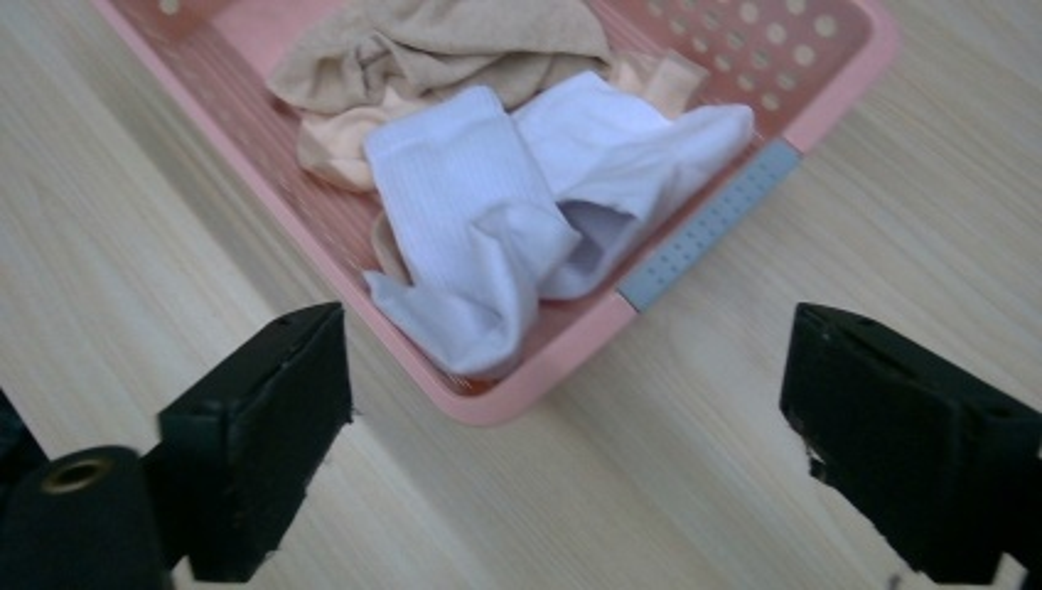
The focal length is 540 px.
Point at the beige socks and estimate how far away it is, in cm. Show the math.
Pixel: (431, 50)
Edges: (280, 60), (607, 47)
Span in the image = sqrt((607 - 280)^2 + (60 - 47)^2) = 327 px
Real span ≈ 16.6 cm
Distance = focal length * real span / span in the image = 540 * 16.6 / 327 = 27.4 cm
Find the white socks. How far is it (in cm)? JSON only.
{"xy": [502, 234], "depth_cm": 20.2}
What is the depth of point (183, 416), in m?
0.06
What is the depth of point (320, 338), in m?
0.08
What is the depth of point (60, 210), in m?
0.28
